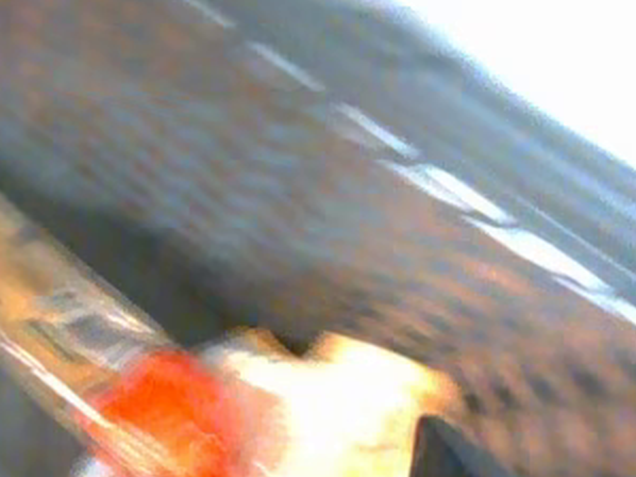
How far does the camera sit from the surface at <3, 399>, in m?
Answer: Maybe 0.373 metres.
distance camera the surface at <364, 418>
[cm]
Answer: The surface at <364, 418> sits about 28.0 centimetres away.
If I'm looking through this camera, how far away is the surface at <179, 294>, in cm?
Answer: 39.3 centimetres, roughly.
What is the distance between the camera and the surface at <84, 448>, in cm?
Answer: I'd say 38.0 centimetres.
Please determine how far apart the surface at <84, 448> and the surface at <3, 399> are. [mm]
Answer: Just about 54 millimetres.
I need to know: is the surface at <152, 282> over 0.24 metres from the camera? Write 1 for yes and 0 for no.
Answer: 1
